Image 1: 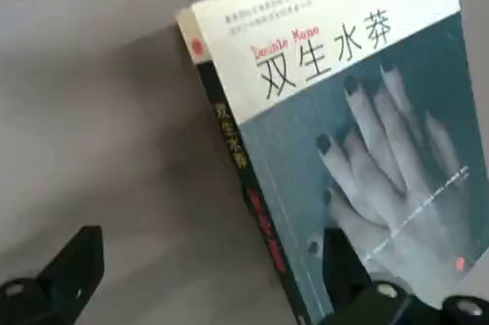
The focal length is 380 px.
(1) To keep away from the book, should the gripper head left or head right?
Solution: left
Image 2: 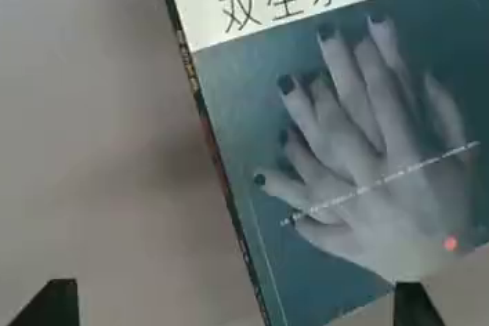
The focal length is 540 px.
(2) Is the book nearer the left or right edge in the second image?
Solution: right
